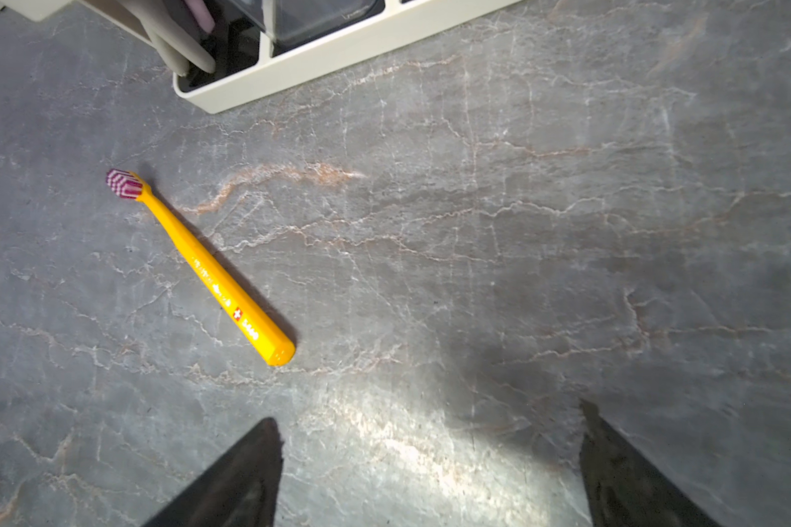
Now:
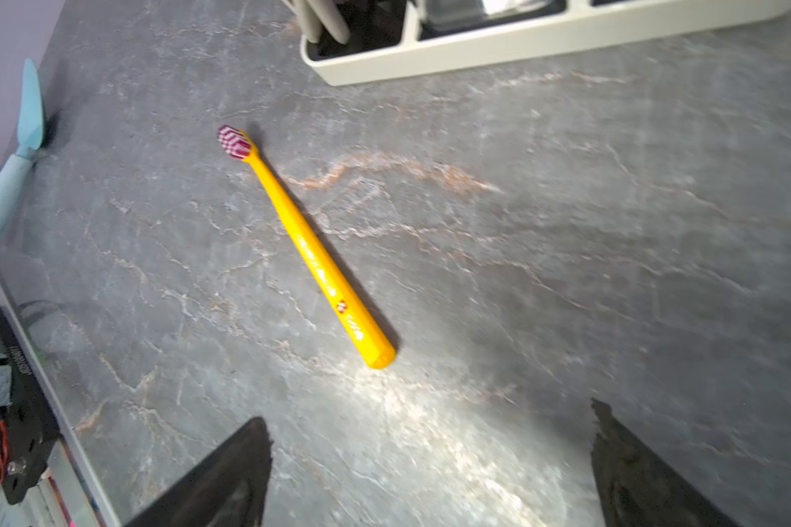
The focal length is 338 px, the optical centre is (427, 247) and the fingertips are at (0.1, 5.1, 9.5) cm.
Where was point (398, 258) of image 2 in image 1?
[287, 258]
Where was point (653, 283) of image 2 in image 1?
[491, 224]
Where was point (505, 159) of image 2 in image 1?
[364, 147]
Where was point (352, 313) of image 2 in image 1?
[247, 317]
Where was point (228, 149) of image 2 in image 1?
[118, 191]
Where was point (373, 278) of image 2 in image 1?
[267, 281]
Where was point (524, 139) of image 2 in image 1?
[377, 126]
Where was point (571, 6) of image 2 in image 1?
[387, 6]
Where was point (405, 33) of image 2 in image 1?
[261, 53]
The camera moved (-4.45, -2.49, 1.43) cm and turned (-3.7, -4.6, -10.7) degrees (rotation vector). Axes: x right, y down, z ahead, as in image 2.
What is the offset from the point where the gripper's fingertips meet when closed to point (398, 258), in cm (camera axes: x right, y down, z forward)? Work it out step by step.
Match in image 1: (287, 258)
Lens distortion: small
Corrected for the turn = (287, 258) rotated by (3.7, 4.6, 10.7) degrees = (320, 213)
Parallax in x = 320 - 398 = -78 px
Pixels from centre = 320 - 427 = -107 px
Depth = (focal length * move right - pixels from centre * move ahead) / parallax = (338 * (-4.45) - (-107) * 1.43) / (-78) = (-1504.1 - (-153.01)) / (-78) = -1351.09 / (-78) = 17.3 cm
Right of the camera = (x - centre x) * depth / focal length = (398 - 427) * 17.3 / 338 = -1.5 cm
Down from the camera = (y - centre y) * depth / focal length = (258 - 247) * 17.3 / 338 = 0.6 cm
From the fingertips = (right, down, depth) - fingertips = (-1.5, 0.6, 17.3) - (0.1, 5.1, 9.5) = (-1.6, -4.5, 7.8) cm
Between the fingers? no
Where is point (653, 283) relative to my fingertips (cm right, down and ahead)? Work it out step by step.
Match in image 1: (491, 224)
Lens distortion: small
Corrected for the turn = (491, 224) rotated by (3.7, 4.6, 10.7) degrees = (525, 217)
Parallax in x = 525 - 653 = -128 px
Pixels from centre = 525 - 427 = 98 px
Depth = (focal length * move right - pixels from centre * move ahead) / parallax = (338 * (-4.45) - 98 * 1.43) / (-128) = (-1504.1 - 140.14) / (-128) = -1644.24 / (-128) = 12.8 cm
Right of the camera = (x - centre x) * depth / focal length = (653 - 427) * 12.8 / 338 = 8.6 cm
Down from the camera = (y - centre y) * depth / focal length = (283 - 247) * 12.8 / 338 = 1.4 cm
From the fingertips = (right, down, depth) - fingertips = (8.6, 1.4, 12.8) - (0.1, 5.1, 9.5) = (8.5, -3.7, 3.3) cm
Between the fingers? no
